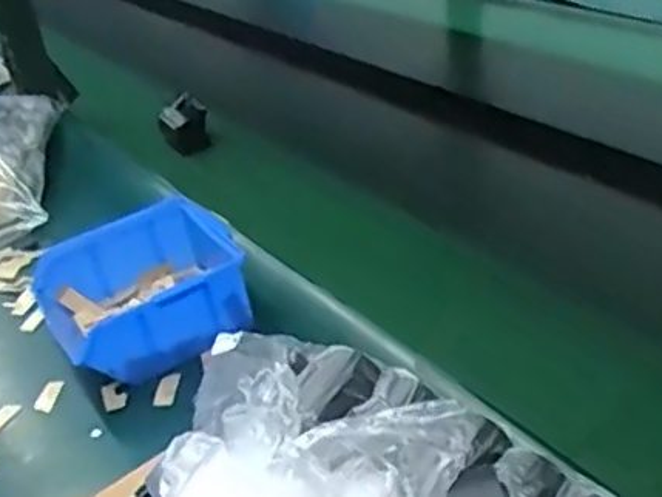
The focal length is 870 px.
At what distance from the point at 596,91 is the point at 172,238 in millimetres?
898

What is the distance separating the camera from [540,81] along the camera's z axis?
1.39 m

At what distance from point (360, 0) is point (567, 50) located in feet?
2.51

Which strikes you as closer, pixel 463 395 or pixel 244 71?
pixel 463 395

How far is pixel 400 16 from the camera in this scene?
6.607ft

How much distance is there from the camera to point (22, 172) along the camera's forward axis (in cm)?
83.4

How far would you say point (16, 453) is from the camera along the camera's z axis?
585mm

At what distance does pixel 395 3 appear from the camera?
2.00 m

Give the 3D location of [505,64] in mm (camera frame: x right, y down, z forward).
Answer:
(280, -296, 1393)

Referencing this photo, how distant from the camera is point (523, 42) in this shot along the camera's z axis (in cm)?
135.1

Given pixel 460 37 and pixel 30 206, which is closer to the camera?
pixel 30 206

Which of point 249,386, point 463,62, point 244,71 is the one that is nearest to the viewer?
point 249,386

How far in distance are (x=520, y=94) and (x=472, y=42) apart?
0.382 feet

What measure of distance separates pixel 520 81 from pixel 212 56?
1.723 feet

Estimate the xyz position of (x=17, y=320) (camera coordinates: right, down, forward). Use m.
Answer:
(-0.252, 0.058, 0.710)

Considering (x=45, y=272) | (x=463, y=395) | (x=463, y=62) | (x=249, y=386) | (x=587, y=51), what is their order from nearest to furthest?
(x=249, y=386) → (x=463, y=395) → (x=45, y=272) → (x=587, y=51) → (x=463, y=62)

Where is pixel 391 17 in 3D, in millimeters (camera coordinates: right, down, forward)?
(139, -531, 2003)

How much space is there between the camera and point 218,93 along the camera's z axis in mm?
1184

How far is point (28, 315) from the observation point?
0.71 meters

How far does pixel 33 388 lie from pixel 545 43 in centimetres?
99.6

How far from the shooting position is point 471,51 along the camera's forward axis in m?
1.43

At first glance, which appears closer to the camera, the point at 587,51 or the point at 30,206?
the point at 30,206

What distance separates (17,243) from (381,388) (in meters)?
0.44
